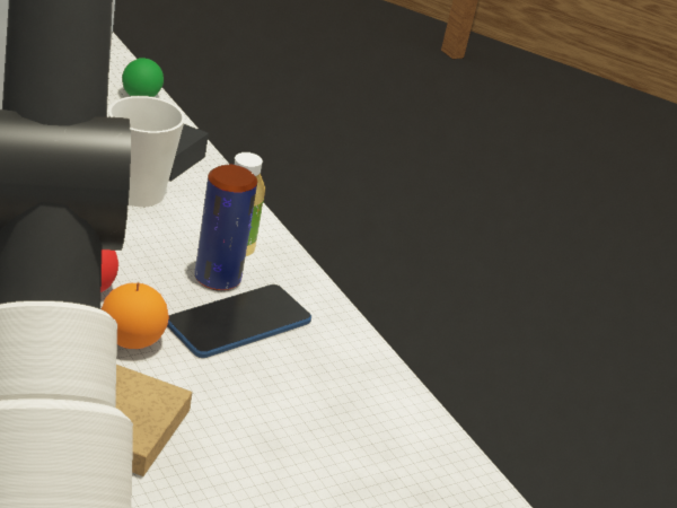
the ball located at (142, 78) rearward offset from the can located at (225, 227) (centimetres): 35
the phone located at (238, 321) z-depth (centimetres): 132
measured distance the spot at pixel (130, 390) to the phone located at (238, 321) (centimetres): 18
